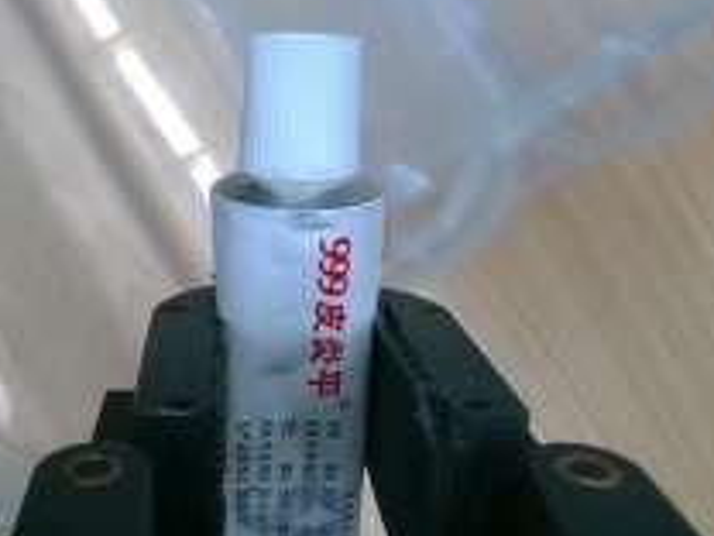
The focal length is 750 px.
Operator: Is point x=303, y=166 nearer to the point the photo was taken from than point x=159, y=84?
Robot: Yes.
Operator: In three-dimensional space, how far apart are point x=303, y=166 and point x=695, y=238 (centimeters)? Roughly is fine.
Robot: About 28 cm.
Operator: What's the camera's distance to point x=492, y=259 (centimeters)? Roughly is fine.
Robot: About 31 cm.
Operator: I'm checking: point x=695, y=238 further than 60 cm from the camera?
Robot: No.
